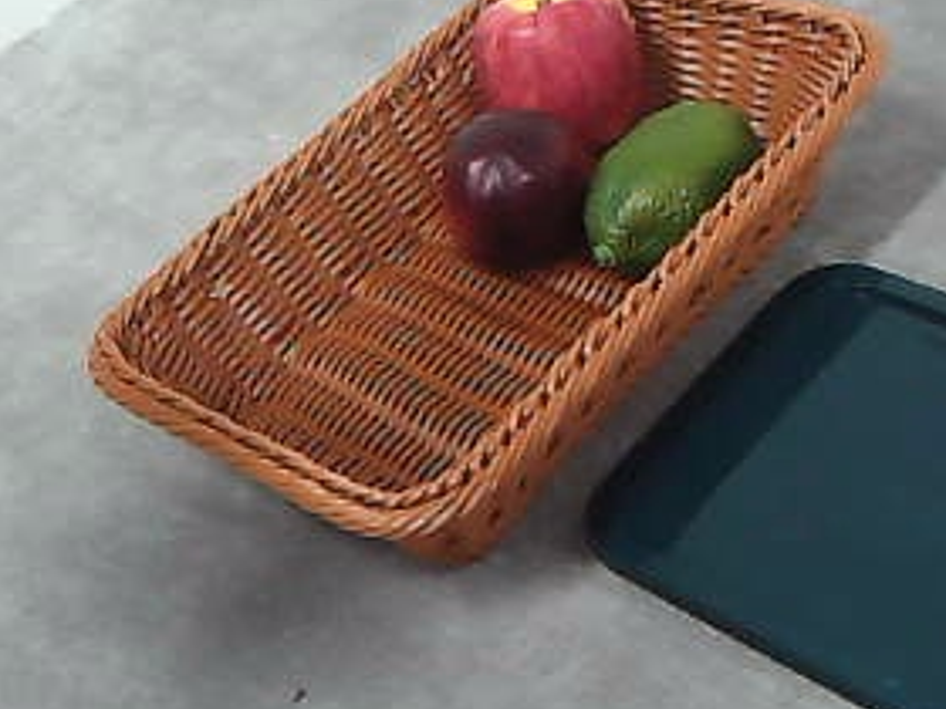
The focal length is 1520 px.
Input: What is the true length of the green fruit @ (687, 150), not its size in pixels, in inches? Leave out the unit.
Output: 2.9
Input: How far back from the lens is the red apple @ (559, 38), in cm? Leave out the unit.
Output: 60.7
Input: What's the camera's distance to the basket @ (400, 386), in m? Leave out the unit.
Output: 0.592
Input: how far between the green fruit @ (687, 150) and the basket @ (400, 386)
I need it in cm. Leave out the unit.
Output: 14.1
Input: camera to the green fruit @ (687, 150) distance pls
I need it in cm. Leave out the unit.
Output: 56.3
